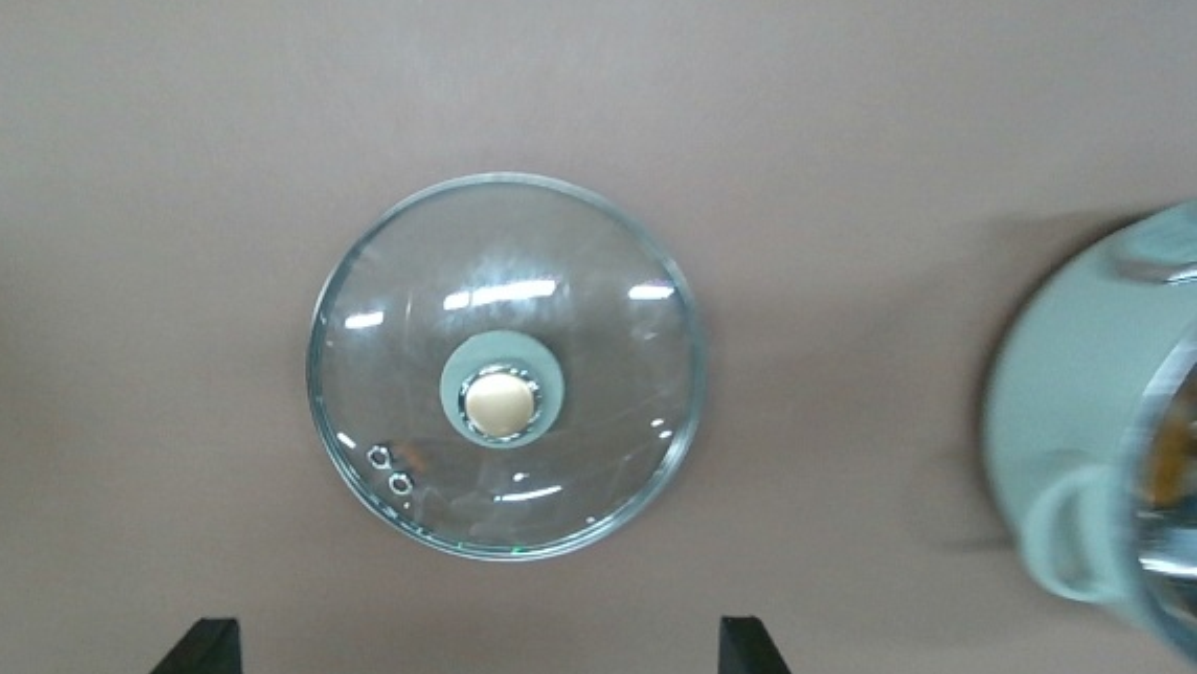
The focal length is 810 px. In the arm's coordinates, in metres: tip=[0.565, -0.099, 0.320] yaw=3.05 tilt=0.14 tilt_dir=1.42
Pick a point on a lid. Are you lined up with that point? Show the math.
Lid: at (507, 342)
Going straight down, the gripper lands at: (520, 311)
Error right in the image ≈ -0.008 m
Error up in the image ≈ -0.016 m
Image right, in the arm's axes = (cos(yaw), sin(yaw)) = (cos(3.05), sin(3.05)) = (-0.996, 0.091)
Image up, in the arm's axes = (-sin(yaw), cos(yaw)) = (-0.091, -0.996)
Move = error right * image right + error up * image up = -0.008 * (-0.996, 0.091) + (-0.016) * (-0.091, -0.996) = (0.009, 0.015) m
Target = tip + move = (0.565, -0.099) + (0.009, 0.015) = (0.574, -0.084) m
Distance to move = sqrt(0.009^2 + 0.015^2) = 0.017 m
Lined up (within 0.02 m)? 0.017 < 0.02, so yes
